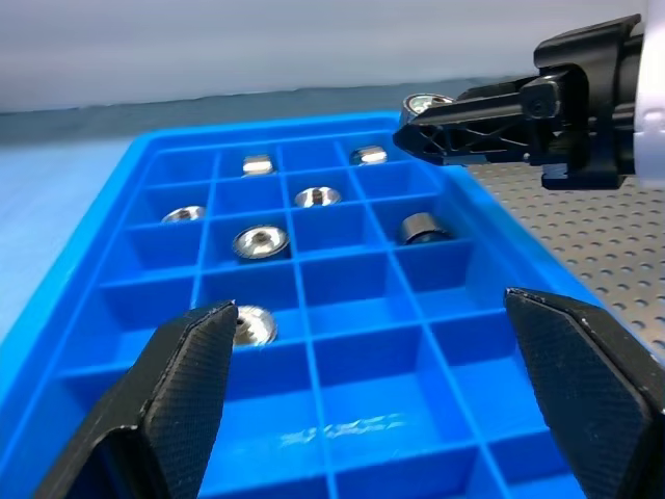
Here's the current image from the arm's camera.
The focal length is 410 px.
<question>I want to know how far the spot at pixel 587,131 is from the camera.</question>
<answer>That's 6 inches.</answer>
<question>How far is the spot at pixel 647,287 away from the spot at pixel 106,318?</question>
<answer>Somewhere around 12 inches.</answer>
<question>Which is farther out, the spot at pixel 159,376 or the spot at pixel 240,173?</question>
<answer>That would be the spot at pixel 240,173.</answer>
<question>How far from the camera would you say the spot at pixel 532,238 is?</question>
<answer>I'd say 8 inches.</answer>
